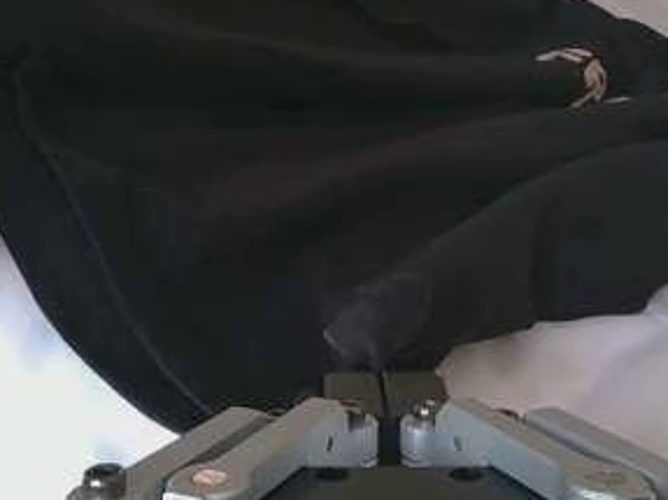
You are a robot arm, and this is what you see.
Question: When you look at this photo, can you tell me which of the two, the point at (226,233) or the point at (599,259), is positioned farther away from the camera that took it?
Answer: the point at (599,259)

Question: Looking at this photo, what's the depth of the point at (22,410) (metres)?
Answer: 0.250 m

Question: The point at (566,163) from the point at (22,410), distance (metres)?
Answer: 0.279 m

Question: What is the distance between the camera and the point at (429,196) (metres)?
Answer: 0.382 m

Question: Tell me the distance between the camera and the point at (66,296). I need it in metres.
Answer: 0.272 m

Question: Which has the larger depth value, the point at (129,175) or the point at (566,163)?
Answer: the point at (566,163)

Question: Calculate the distance from the point at (599,259) to the point at (129,175). I need it in metres.
Answer: 0.195 m

